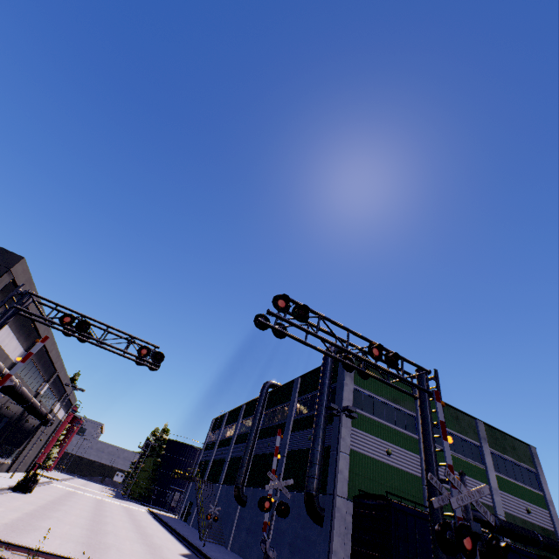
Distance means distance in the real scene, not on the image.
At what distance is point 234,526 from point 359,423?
1789 cm

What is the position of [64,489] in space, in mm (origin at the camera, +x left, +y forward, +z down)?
(29633, 38469, 28912)

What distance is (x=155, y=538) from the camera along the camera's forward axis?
2252 cm

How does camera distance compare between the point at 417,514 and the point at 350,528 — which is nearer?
the point at 417,514

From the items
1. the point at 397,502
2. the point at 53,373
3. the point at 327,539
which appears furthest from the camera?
the point at 53,373

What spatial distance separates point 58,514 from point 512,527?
33709mm

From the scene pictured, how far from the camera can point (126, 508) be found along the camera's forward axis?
38.4 m

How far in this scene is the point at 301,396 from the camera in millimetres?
27984

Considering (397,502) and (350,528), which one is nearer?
(397,502)

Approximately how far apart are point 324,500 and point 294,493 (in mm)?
4061

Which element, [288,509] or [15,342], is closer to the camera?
[288,509]

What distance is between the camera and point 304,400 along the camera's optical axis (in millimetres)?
27453

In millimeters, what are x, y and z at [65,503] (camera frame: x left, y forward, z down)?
(20055, 26141, 20953)

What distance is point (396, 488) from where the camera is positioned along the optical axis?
2020cm

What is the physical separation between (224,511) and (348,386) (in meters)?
22.4

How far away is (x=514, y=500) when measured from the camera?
24875 mm

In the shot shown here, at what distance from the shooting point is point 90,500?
3456 cm

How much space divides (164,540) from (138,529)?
3.00 meters

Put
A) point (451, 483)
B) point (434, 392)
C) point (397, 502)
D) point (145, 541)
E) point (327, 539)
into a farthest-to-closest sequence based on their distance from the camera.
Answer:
1. point (145, 541)
2. point (327, 539)
3. point (397, 502)
4. point (434, 392)
5. point (451, 483)

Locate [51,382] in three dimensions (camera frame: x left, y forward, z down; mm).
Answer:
(26150, 32000, 11750)

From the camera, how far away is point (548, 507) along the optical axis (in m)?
26.2

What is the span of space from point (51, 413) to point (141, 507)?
82.2ft

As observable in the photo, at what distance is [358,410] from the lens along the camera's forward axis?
22141 millimetres
